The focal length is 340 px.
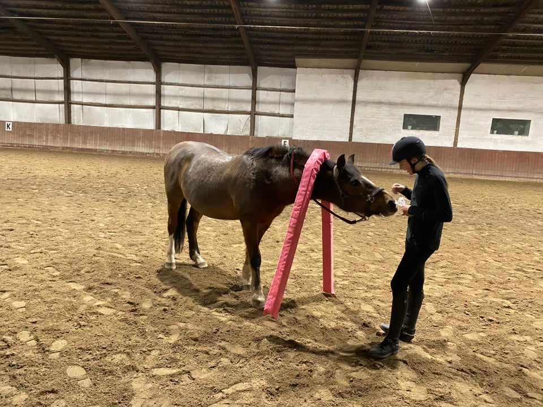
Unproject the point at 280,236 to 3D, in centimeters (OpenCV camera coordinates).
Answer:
(16, 54, 574)

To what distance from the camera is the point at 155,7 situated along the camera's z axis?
45.8 feet

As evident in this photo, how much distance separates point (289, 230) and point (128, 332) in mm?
1505

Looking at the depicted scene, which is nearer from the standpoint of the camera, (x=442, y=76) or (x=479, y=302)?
(x=479, y=302)

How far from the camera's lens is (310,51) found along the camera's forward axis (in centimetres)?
1608

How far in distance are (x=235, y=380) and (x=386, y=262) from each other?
3038 mm

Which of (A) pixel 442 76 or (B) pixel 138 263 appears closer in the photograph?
(B) pixel 138 263

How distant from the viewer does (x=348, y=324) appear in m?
3.05

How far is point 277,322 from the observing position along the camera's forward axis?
9.84 feet

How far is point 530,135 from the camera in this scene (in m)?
16.0

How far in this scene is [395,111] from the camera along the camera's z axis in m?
16.7

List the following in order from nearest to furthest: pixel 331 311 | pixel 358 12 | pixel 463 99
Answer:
pixel 331 311 < pixel 358 12 < pixel 463 99

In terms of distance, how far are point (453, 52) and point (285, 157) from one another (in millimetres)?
15654

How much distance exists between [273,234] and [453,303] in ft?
9.80

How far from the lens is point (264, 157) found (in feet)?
11.0

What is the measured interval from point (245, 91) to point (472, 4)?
33.6 ft

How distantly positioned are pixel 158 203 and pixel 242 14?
10.1 meters

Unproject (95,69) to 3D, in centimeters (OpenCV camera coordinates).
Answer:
(-938, -712, 1830)

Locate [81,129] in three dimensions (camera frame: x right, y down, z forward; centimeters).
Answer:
(-961, -374, 1741)

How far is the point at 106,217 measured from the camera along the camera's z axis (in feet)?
19.9

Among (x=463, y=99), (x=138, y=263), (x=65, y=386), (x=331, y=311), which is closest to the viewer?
(x=65, y=386)

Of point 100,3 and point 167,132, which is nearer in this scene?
point 100,3

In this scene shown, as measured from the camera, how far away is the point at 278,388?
2.16 m
